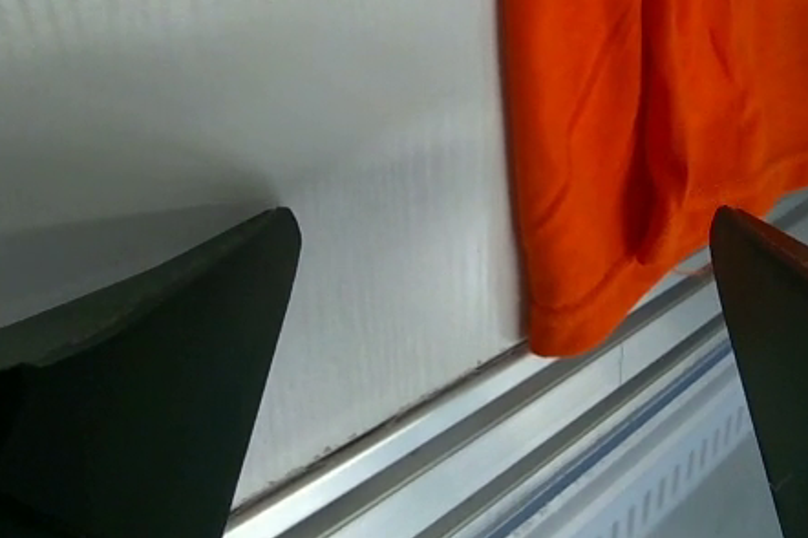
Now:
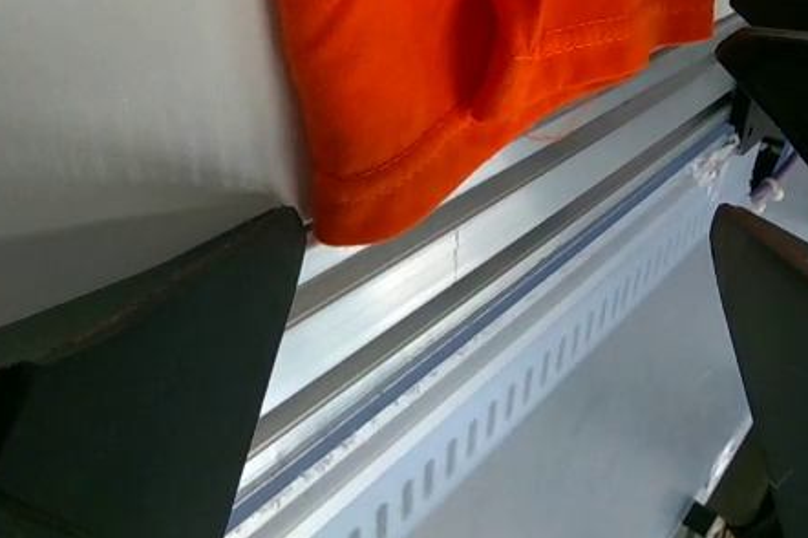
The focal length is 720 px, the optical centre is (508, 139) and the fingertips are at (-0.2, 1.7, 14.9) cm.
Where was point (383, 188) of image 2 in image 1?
[580, 316]
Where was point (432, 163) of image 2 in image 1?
[610, 296]
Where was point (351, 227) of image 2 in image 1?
[558, 344]
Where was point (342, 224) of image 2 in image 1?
[552, 342]
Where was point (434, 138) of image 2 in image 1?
[611, 278]
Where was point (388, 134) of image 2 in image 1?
[584, 278]
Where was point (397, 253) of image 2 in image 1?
[579, 363]
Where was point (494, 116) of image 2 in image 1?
[654, 259]
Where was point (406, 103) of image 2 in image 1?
[594, 255]
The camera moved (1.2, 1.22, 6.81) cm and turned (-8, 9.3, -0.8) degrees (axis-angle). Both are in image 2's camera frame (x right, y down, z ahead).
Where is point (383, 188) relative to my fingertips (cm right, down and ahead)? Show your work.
In image 1: (580, 316)
Lens distortion: small
With the camera's turn undone = (580, 316) rotated by (8, -9.3, 0.8) degrees = (461, 212)
Shift in x = 461 - 383 = 78 px
Pixels from centre = 461 - 508 = -47 px
Depth = (focal length * move right - pixels from centre * move ahead) / shift = (720 * 1.2 - (-47) * 6.81) / 78 = (864 - (-320.07)) / 78 = 1184.07 / 78 = 15.2 cm
Right of the camera = (x - centre x) * depth / focal length = (383 - 508) * 15.2 / 720 = -2.6 cm
Down from the camera = (y - centre y) * depth / focal length = (188 - 139) * 15.2 / 720 = 1.0 cm
Offset = (right, down, depth) - fingertips = (-2.6, 1.0, 15.2) - (-0.2, 1.7, 14.9) = (-2.4, -0.7, 0.3) cm
Between the fingers? maybe
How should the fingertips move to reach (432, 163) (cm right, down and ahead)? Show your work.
In image 1: (610, 296)
Lens distortion: small
With the camera's turn undone = (610, 296) rotated by (8, -9.3, 0.8) degrees = (490, 193)
Shift in x = 490 - 432 = 58 px
Pixels from centre = 490 - 508 = -18 px
Depth = (focal length * move right - pixels from centre * move ahead) / shift = (720 * 1.2 - (-18) * 6.81) / 58 = (864 - (-122.58)) / 58 = 986.58 / 58 = 17.0 cm
Right of the camera = (x - centre x) * depth / focal length = (432 - 508) * 17.0 / 720 = -1.8 cm
Down from the camera = (y - centre y) * depth / focal length = (163 - 139) * 17.0 / 720 = 0.6 cm
Offset = (right, down, depth) - fingertips = (-1.8, 0.6, 17.0) - (-0.2, 1.7, 14.9) = (-1.6, -1.1, 2.1) cm
Between the fingers? no
